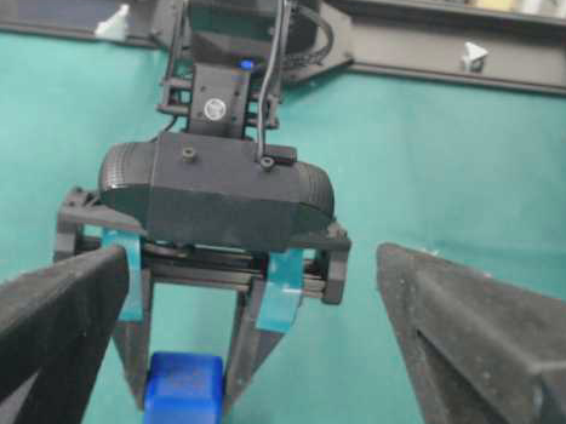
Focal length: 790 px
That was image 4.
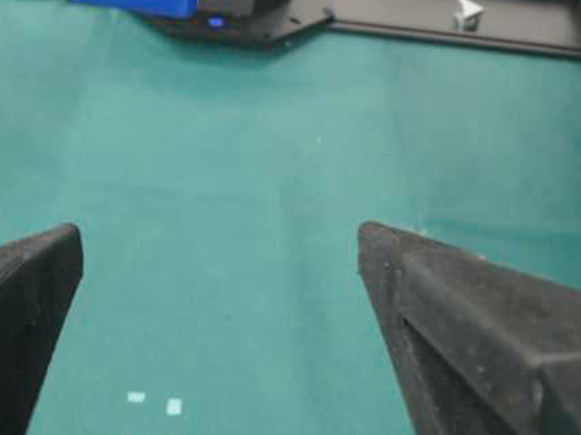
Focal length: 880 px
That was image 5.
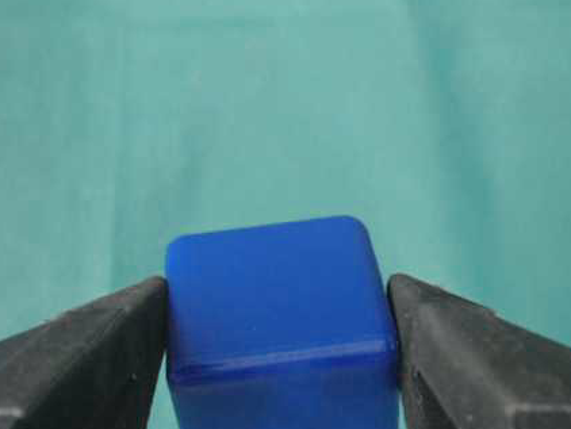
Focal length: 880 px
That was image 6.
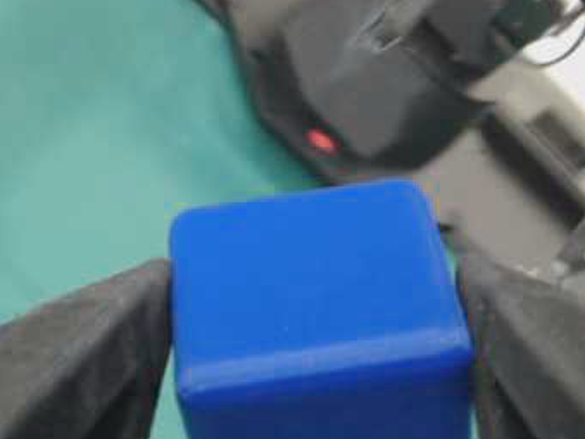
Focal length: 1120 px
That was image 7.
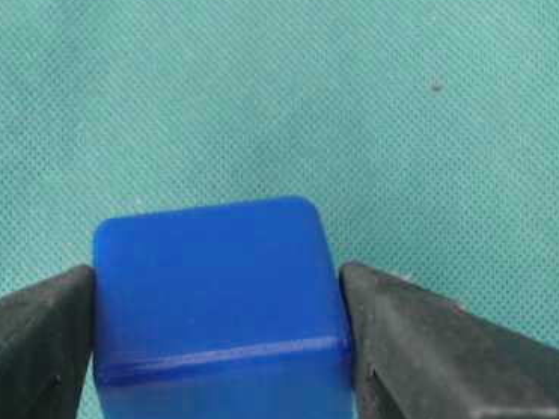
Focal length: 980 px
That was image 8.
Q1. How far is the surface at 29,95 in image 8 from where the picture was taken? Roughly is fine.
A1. 224 millimeters

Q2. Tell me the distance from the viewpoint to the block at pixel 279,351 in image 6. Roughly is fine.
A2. 139 millimeters

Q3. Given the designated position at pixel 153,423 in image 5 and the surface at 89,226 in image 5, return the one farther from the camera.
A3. the surface at 89,226 in image 5

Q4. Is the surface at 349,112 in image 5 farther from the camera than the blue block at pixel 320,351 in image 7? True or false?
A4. true

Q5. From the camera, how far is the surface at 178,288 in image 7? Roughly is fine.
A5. 152 millimeters

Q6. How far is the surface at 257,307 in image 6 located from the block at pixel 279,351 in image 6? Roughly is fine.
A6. 10 millimeters

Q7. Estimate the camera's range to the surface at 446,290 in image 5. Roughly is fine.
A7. 107 millimeters

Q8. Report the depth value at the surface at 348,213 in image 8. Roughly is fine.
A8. 226 millimeters

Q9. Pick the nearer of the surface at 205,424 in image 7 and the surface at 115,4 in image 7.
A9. the surface at 205,424 in image 7

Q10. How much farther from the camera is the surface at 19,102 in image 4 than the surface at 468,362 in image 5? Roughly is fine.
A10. 565 millimeters

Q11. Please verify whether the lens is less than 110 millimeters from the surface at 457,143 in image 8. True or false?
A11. false

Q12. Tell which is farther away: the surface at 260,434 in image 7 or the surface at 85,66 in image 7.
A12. the surface at 85,66 in image 7

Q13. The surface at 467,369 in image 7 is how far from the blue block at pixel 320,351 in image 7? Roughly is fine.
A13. 19 millimeters

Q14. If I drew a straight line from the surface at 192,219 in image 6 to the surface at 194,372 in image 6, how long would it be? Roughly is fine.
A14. 262 millimeters

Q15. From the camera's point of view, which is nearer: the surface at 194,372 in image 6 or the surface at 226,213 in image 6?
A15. the surface at 194,372 in image 6

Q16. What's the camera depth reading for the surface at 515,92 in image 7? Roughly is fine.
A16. 971 millimeters

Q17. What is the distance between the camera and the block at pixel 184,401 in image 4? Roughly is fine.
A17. 410 millimeters

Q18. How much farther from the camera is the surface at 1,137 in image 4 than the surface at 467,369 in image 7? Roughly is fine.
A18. 483 millimeters

